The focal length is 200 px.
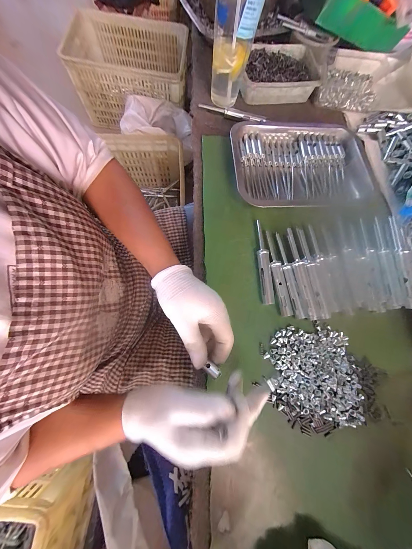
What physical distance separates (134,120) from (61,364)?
1002mm

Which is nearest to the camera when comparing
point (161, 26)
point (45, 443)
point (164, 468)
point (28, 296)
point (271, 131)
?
point (28, 296)

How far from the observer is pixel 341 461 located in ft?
0.885

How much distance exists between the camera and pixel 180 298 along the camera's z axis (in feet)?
0.708

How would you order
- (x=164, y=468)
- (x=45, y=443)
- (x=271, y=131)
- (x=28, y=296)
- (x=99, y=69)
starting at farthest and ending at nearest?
(x=99, y=69), (x=164, y=468), (x=271, y=131), (x=45, y=443), (x=28, y=296)

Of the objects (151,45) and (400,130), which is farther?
(151,45)

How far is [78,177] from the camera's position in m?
0.261

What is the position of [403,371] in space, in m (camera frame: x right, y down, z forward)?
(0.303, 0.150, 0.300)

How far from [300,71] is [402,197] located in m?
0.358

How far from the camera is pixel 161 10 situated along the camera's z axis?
138.5 cm

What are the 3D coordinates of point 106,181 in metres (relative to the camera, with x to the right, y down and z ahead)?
(-0.140, -0.131, 0.275)

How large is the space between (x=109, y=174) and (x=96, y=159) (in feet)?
0.085

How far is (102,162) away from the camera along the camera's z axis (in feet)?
0.920

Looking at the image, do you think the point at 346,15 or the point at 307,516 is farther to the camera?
the point at 346,15

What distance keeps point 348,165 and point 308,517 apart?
56.9 cm

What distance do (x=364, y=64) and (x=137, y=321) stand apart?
30.54 inches

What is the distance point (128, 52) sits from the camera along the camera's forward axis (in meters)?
1.102

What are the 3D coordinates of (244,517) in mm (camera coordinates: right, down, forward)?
(47, 298, 239)

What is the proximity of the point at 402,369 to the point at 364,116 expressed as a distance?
540mm

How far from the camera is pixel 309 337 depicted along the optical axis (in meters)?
0.300

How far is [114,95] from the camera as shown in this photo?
0.986 meters

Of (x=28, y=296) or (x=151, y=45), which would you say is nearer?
(x=28, y=296)

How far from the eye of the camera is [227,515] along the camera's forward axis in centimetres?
24.0
